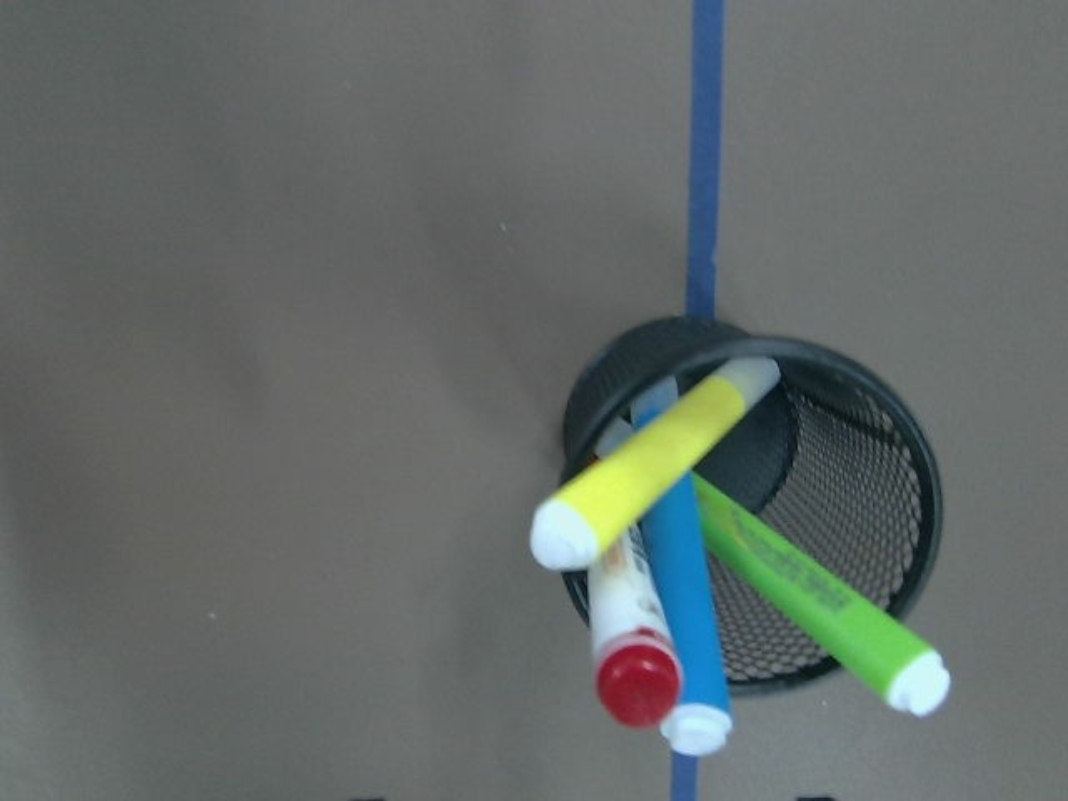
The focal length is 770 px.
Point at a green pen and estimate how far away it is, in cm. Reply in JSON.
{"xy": [873, 646], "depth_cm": 16.8}
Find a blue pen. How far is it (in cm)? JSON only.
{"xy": [695, 726], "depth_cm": 16.2}
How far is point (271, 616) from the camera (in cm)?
29.1
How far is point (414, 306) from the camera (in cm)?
26.6
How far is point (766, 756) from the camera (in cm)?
29.8
